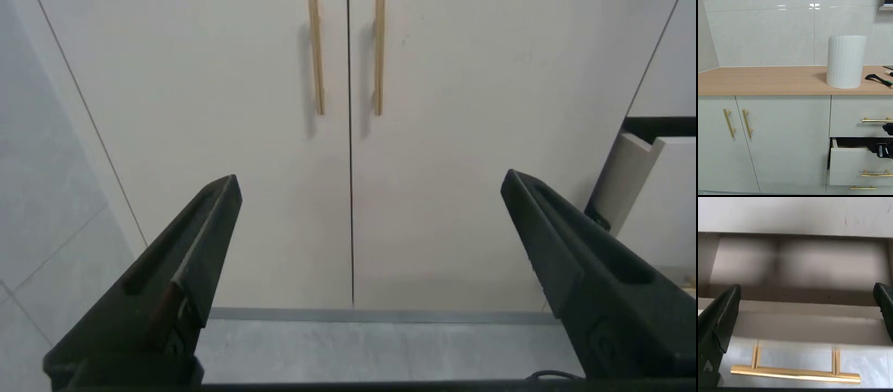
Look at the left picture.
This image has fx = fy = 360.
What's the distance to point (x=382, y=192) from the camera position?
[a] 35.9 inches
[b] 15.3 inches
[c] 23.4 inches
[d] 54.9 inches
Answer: [c] 23.4 inches
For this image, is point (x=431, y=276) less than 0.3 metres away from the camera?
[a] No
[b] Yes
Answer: [a] No
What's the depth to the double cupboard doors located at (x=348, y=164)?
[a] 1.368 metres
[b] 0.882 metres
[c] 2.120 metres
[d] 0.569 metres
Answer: [d] 0.569 metres
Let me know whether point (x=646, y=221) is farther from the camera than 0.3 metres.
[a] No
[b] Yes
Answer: [b] Yes
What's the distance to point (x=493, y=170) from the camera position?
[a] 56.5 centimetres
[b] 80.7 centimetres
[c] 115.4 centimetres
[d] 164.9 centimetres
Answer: [a] 56.5 centimetres
